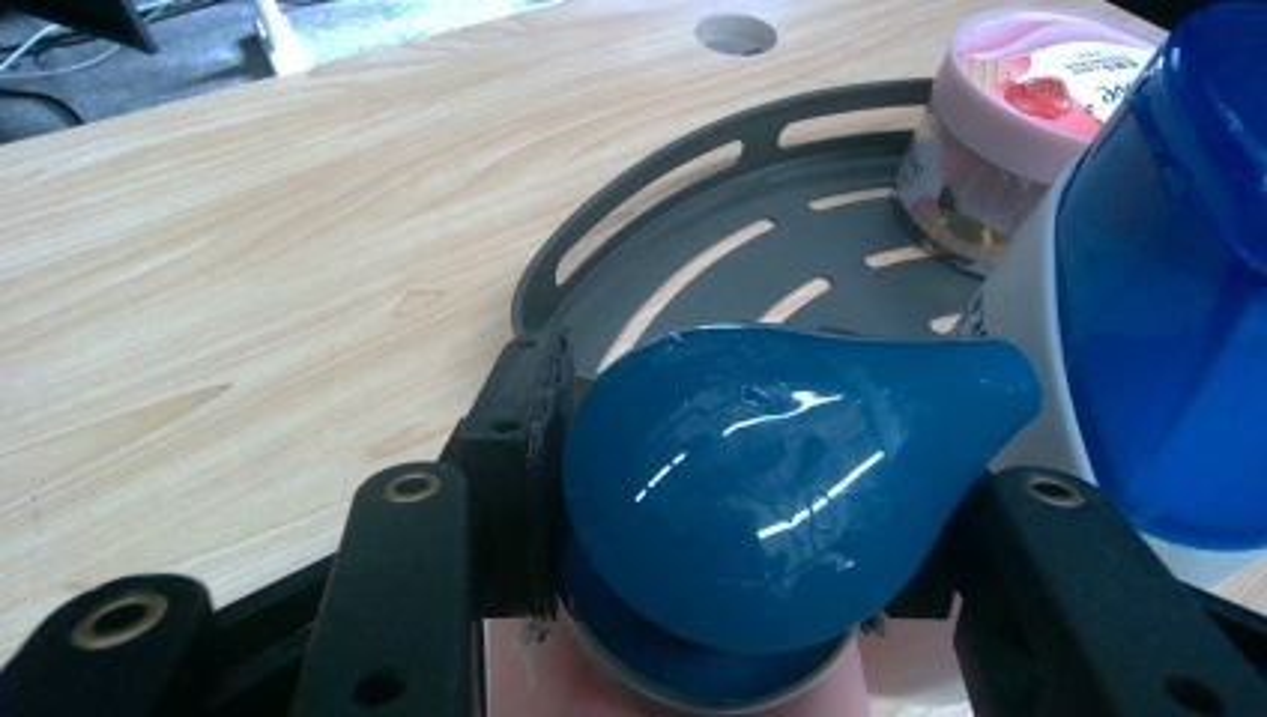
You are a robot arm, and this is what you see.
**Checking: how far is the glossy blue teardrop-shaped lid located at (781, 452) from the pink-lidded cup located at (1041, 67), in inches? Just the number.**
9.9

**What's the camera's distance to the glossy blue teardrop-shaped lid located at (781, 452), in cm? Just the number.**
7.3

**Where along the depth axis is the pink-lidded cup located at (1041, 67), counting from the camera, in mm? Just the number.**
244

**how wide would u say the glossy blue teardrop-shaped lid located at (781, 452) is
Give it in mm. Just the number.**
46

